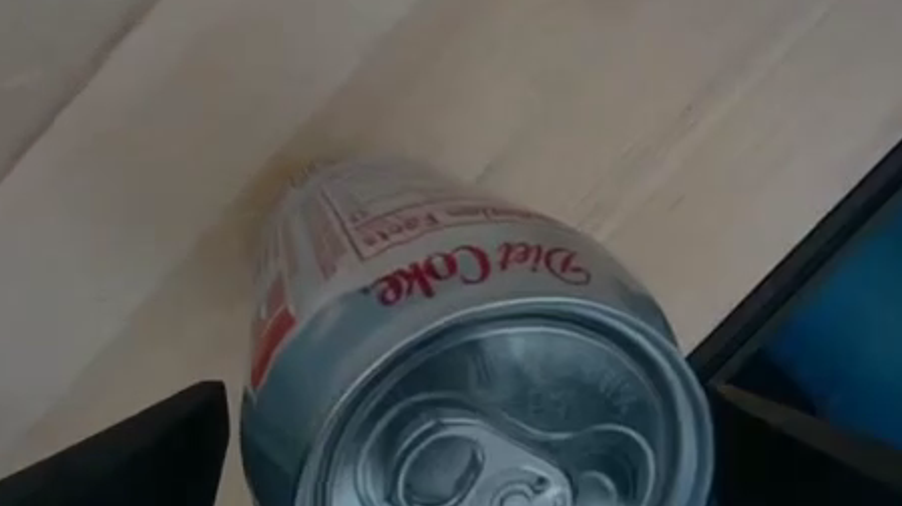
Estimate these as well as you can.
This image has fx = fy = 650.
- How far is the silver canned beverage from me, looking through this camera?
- 0.078 m
